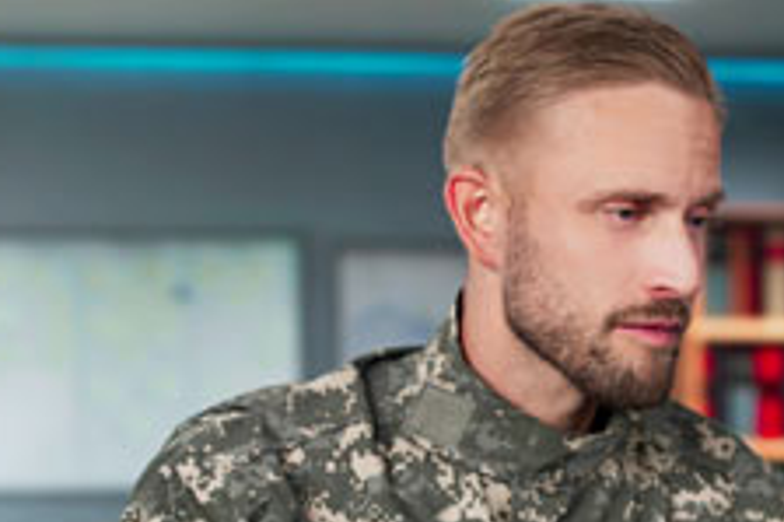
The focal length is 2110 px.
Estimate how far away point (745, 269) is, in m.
7.980
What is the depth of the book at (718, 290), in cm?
793.4
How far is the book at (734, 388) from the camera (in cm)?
795.3
